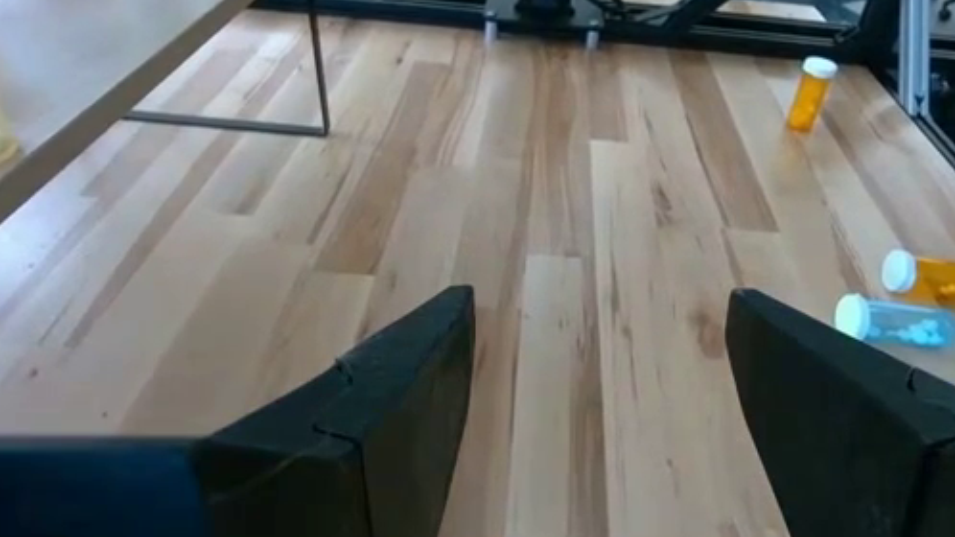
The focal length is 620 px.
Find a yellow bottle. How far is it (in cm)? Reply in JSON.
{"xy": [817, 73], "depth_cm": 51.8}
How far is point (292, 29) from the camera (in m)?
0.616
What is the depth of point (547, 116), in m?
0.530
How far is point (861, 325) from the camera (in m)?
0.348
